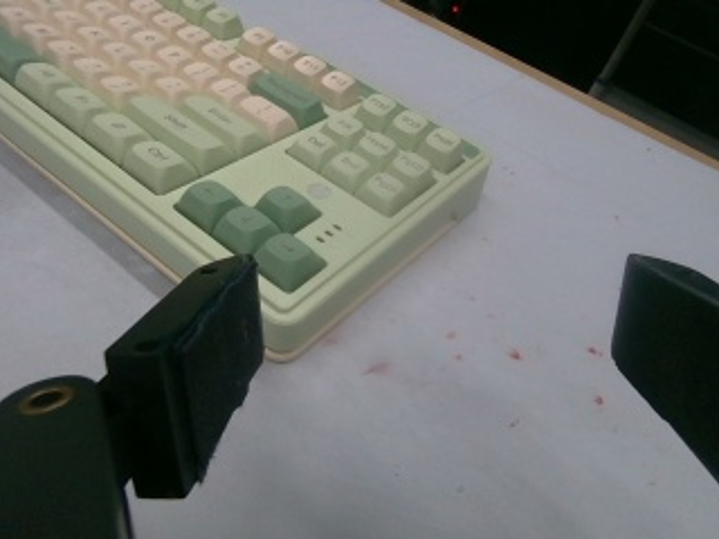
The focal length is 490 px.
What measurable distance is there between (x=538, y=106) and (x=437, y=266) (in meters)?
0.246

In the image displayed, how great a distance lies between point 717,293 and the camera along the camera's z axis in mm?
74

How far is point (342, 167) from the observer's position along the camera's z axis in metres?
0.206

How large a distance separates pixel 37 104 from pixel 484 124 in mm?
262

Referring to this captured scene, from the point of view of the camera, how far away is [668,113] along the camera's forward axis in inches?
56.40

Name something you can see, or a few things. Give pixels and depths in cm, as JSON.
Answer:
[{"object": "arrow keys", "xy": [250, 225], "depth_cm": 17.1}]

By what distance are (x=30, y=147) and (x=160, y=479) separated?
0.186m

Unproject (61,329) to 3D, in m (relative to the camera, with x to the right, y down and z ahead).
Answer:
(-0.094, 0.019, 0.162)

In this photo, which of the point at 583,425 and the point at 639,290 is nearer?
the point at 639,290

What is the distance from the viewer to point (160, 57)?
0.243 meters

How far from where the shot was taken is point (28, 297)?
0.168 meters

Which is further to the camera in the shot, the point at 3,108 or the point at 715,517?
the point at 3,108

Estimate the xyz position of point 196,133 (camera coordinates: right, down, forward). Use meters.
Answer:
(-0.065, -0.055, 0.203)

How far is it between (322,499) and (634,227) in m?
0.253

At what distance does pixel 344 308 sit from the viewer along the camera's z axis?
0.183 metres

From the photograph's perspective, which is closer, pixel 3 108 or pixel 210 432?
pixel 210 432

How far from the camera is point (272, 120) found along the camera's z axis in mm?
220

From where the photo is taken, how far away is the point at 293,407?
0.158 meters
